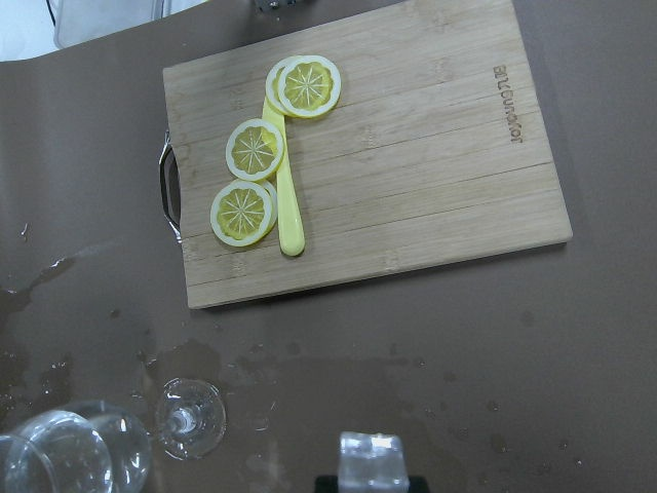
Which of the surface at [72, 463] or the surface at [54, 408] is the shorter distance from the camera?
It's the surface at [72, 463].
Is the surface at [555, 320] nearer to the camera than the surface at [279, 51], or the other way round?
The surface at [555, 320] is in front.
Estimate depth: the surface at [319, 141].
That's 16.7 inches.
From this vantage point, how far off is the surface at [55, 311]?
Close to 18.6 inches.
